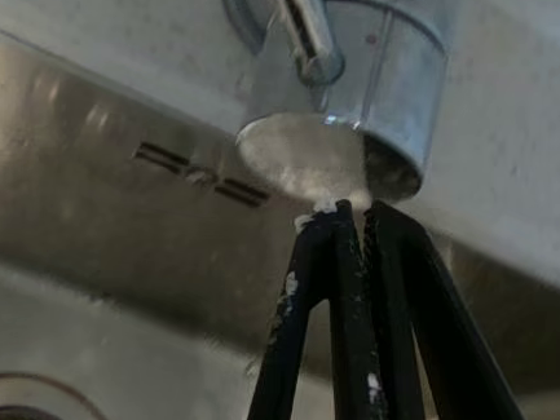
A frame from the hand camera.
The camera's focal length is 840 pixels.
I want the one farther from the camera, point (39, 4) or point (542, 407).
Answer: point (542, 407)
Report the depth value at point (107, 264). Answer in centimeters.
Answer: approx. 38.8 centimetres
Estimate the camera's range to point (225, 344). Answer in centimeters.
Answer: approx. 45.1 centimetres
